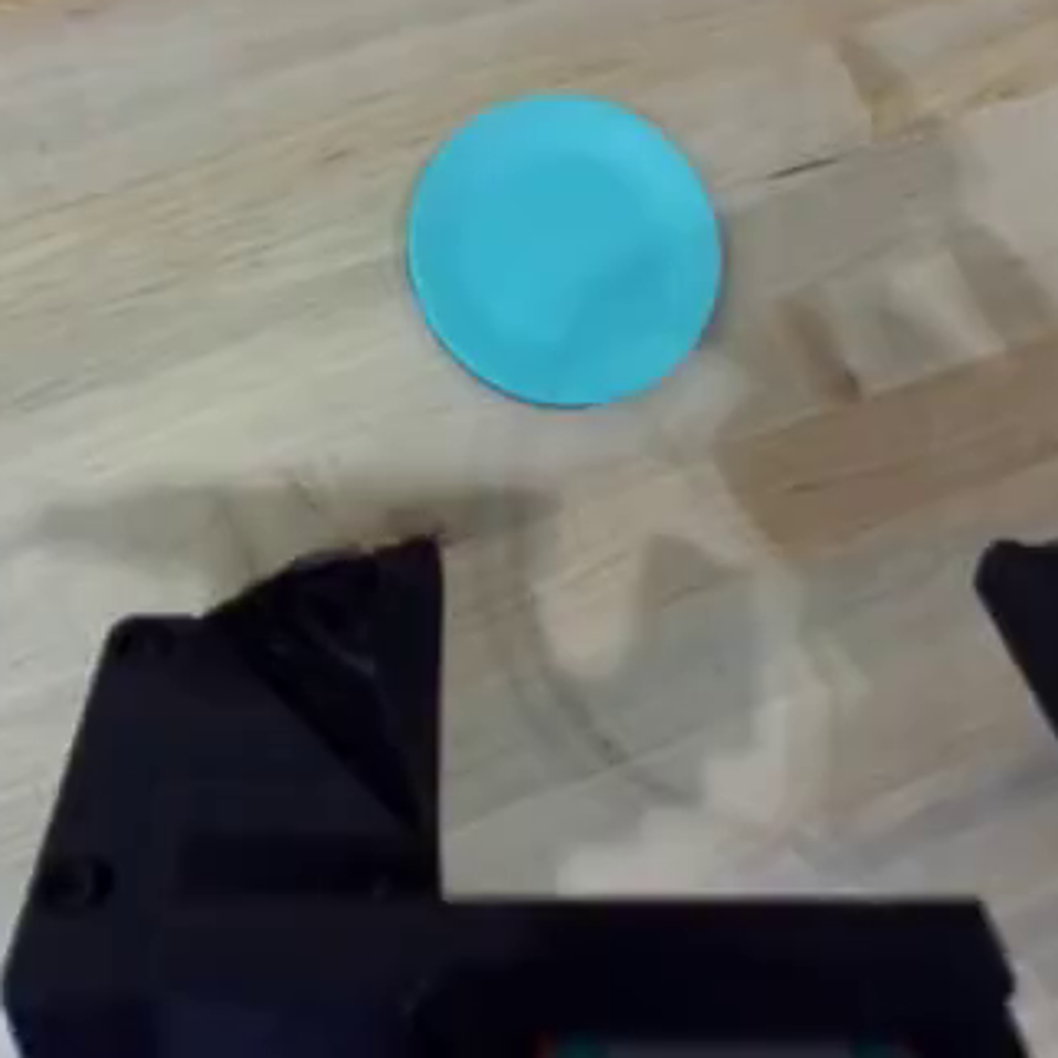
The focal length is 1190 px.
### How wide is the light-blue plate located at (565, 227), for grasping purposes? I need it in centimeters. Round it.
11 centimeters

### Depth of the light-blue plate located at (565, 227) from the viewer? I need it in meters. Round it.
0.43 meters

